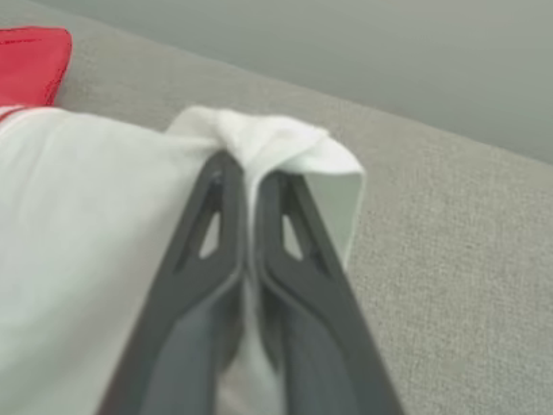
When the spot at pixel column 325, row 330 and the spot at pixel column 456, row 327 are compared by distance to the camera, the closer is the spot at pixel column 325, row 330.
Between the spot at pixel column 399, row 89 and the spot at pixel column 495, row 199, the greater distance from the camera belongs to the spot at pixel column 399, row 89.
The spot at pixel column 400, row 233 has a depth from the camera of 41.5 cm.
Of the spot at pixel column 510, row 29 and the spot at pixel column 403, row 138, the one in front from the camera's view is the spot at pixel column 403, row 138.
